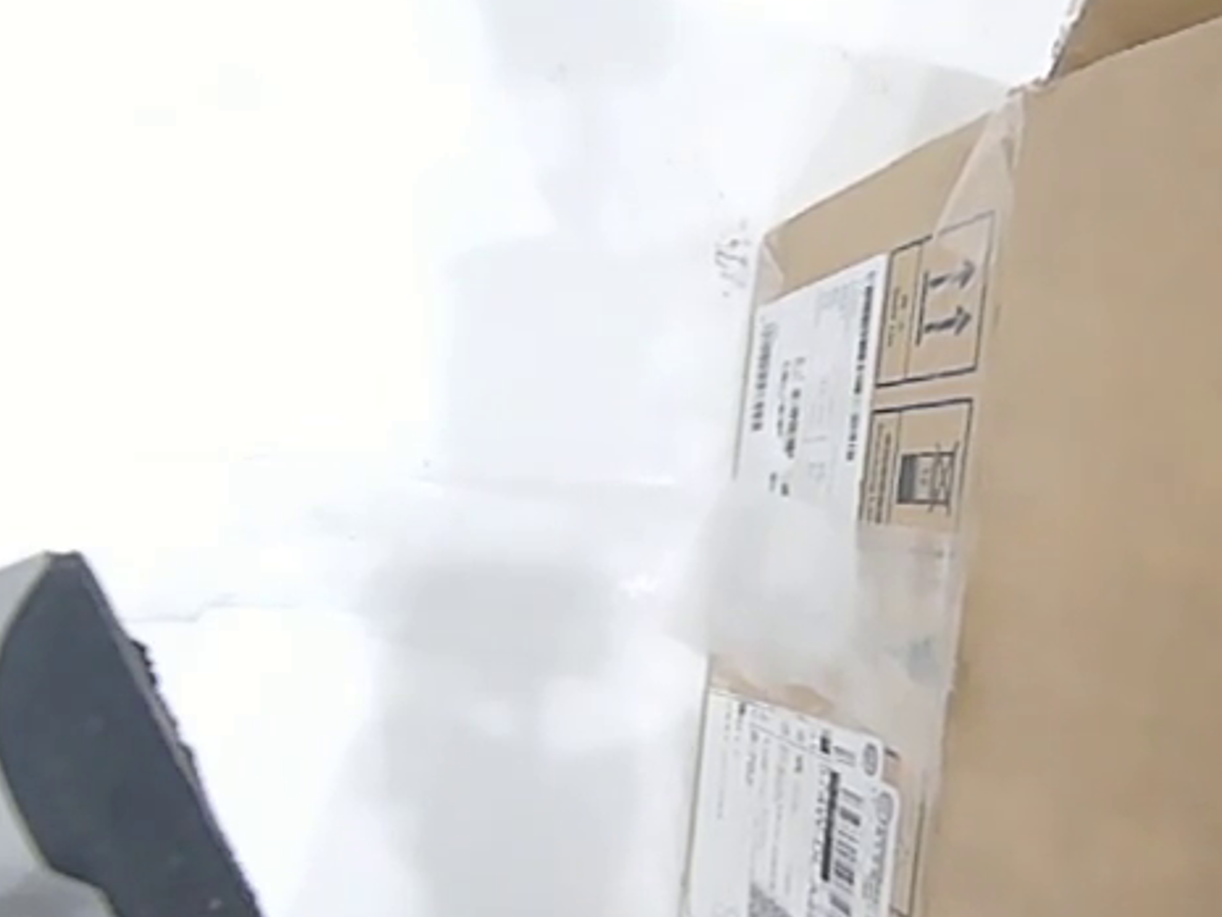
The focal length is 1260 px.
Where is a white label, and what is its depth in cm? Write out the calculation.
Location: (813, 353)
Endpoints: (793, 497), (825, 279)
Apparent size = √((825 - 793)² + (497 - 279)²) = 220 px
Real size ≈ 6.0 cm
Distance = focal length × real size / apparent size = 1260 × 6.0 / 220 = 34.4 cm
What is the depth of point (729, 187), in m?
0.393
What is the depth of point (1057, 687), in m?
0.232
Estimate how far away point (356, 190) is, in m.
0.355
